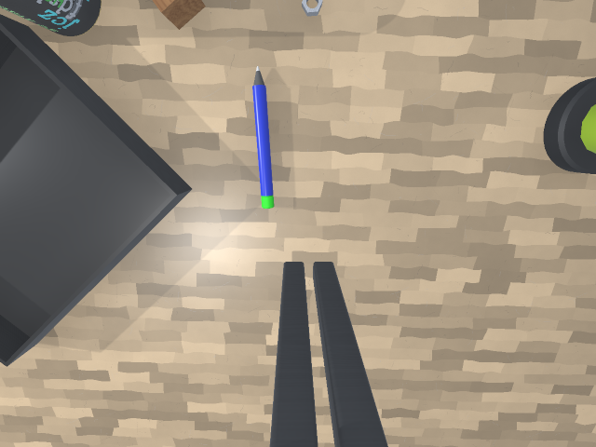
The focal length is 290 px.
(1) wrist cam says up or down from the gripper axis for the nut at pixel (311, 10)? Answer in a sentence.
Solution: Per the wrist feed, pointing the jaws at the nut at pixel (311, 10) needs a move up.
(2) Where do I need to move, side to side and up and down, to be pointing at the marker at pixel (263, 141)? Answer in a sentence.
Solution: To line the gripper up with the marker at pixel (263, 141), it should move 3.7 cm left and 5.6 cm up.
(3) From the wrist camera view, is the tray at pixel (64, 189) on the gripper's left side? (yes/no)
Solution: yes
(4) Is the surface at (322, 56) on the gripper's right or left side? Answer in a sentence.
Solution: Relative to the end effector, the surface at (322, 56) falls on the right.
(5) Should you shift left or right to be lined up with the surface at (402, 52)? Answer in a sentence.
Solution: To bring the tool in line with the surface at (402, 52), nudge it right.
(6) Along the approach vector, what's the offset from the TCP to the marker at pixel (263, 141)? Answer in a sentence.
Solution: Measured along the approach axis, the fingertips are short of the marker at pixel (263, 141) by 16.2 cm.
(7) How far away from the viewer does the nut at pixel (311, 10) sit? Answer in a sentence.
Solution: The distance from the camera to the nut at pixel (311, 10) is 25.7 cm.
